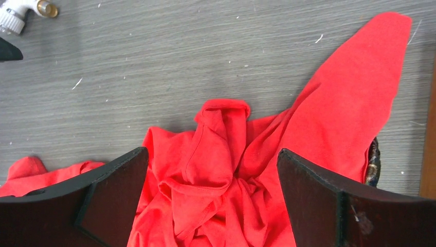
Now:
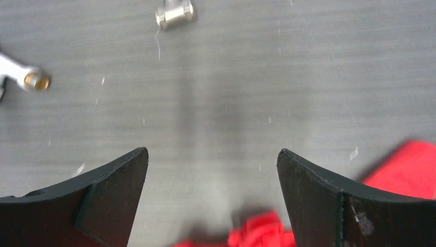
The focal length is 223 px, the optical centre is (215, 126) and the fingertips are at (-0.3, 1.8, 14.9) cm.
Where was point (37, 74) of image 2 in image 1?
[47, 1]
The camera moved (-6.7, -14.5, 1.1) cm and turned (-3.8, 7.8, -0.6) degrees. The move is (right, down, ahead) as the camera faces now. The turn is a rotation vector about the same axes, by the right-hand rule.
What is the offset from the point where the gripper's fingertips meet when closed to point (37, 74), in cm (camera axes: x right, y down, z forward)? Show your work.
Match in image 1: (47, 1)
Lens distortion: small
Without the rotation = (47, 1) rotated by (3.8, -7.8, 0.6) degrees = (-14, -40)
Parallax in y = -40 - 74 = -114 px
Pixels from centre = -40 - 126 = -166 px
Depth = (focal length × move down - pixels from centre × move ahead) / parallax = (223 × (-14.5) - (-166) × 1.1) / (-114) = (-3233.5 - (-182.6)) / (-114) = -3050.9 / (-114) = 26.8 cm
Right of the camera ≈ -21.7 cm
Down from the camera ≈ -6.3 cm
Offset = (right, down, depth) - fingertips = (-21.7, -6.3, 26.8) - (-0.3, 1.8, 14.9) = (-21.4, -8.1, 11.9) cm
Between the fingers? no
